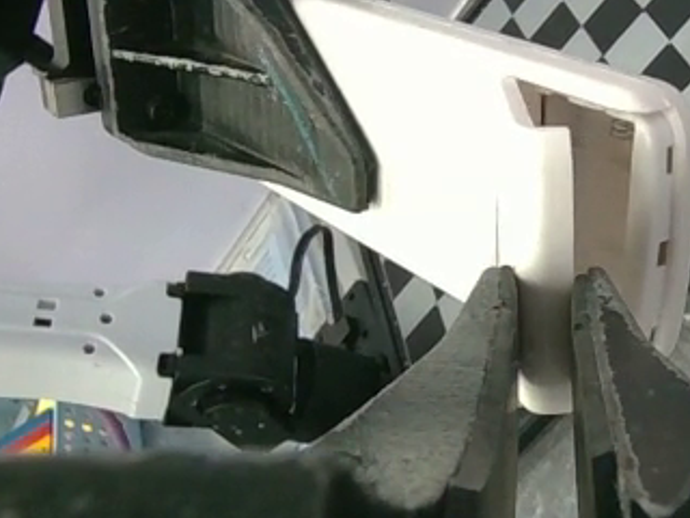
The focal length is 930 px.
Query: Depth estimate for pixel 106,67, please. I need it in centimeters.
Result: About 24.1 cm.
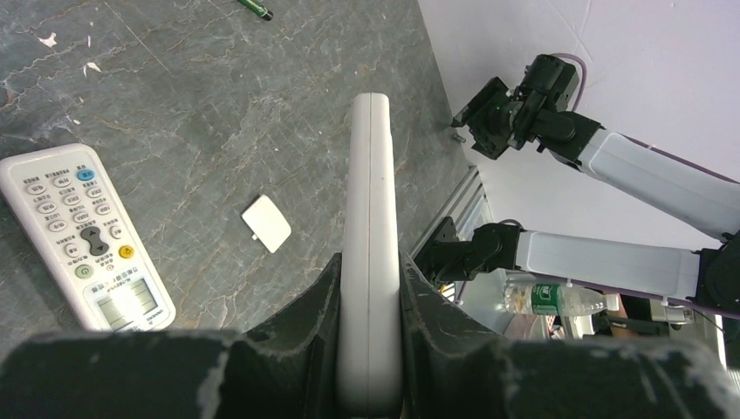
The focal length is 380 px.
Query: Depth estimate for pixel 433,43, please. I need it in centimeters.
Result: About 74.5 cm.
